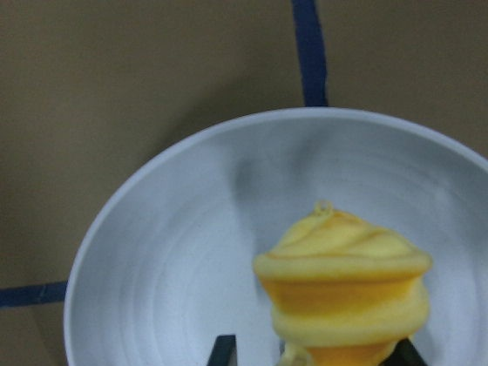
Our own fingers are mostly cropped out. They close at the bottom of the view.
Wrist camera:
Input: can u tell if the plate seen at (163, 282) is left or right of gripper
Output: Left, as far as I can tell.
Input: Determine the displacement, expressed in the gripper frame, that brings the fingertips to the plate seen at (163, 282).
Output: Go 63 mm to the left, 23 mm up and 21 mm forward.
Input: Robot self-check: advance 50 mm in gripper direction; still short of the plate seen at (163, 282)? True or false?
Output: False
